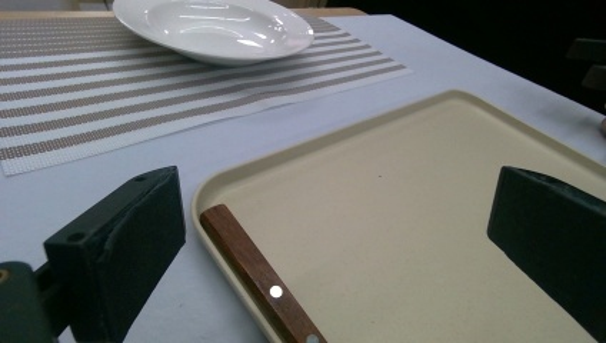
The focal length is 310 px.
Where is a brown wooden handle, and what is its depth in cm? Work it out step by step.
Location: (283, 310)
Endpoints: (247, 288), (273, 270)
Apparent size = sqrt((273 - 247)**2 + (288 - 270)**2) = 32 px
True size ~ 1.5 cm
Depth = focal length * true size / apparent size = 310 * 1.5 / 32 = 14.5 cm
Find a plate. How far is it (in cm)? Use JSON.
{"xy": [227, 32], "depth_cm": 38.1}
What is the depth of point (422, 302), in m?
0.177
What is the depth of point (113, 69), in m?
0.283
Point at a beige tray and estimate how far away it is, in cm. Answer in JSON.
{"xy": [360, 207], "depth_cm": 21.9}
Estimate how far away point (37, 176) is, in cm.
18.4
